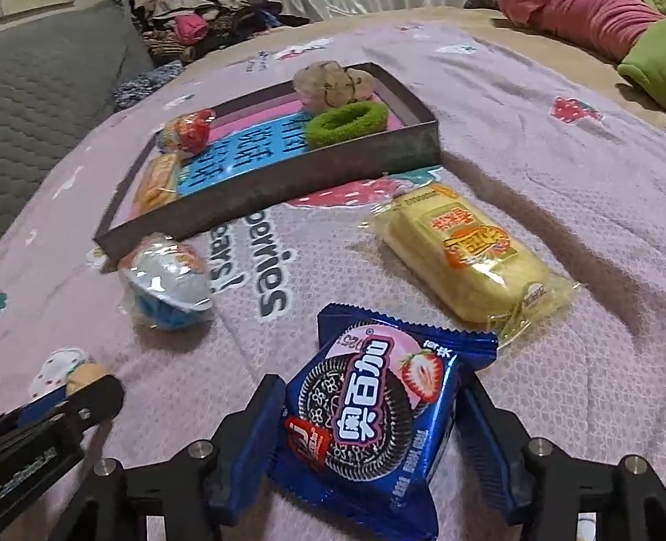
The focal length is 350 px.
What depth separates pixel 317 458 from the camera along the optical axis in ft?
0.296

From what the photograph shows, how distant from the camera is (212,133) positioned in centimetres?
40.8

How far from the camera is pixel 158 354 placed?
174 mm

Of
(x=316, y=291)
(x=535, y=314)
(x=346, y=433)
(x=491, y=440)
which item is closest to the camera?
(x=491, y=440)

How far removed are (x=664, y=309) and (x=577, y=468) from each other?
0.378 feet

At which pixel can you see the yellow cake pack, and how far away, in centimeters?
[468, 252], 13.4 centimeters

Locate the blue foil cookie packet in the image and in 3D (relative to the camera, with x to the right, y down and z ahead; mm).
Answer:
(375, 418), at (11, 42, 92)

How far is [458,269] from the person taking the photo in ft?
0.437

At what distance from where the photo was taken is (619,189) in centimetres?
17.1

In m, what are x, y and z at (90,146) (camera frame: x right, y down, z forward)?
(-0.556, -0.285, 0.604)

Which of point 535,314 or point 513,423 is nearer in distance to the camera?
point 513,423

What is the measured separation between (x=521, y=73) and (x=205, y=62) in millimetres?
1266

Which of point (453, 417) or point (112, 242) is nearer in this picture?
point (453, 417)

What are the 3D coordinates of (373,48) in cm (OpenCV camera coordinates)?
(6.0, -39.2, 51.6)

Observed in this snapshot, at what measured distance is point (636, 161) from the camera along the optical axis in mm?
189

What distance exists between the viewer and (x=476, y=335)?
105 millimetres

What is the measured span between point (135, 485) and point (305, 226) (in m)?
0.184

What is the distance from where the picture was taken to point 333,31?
0.920m

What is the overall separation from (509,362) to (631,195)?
16.3 centimetres
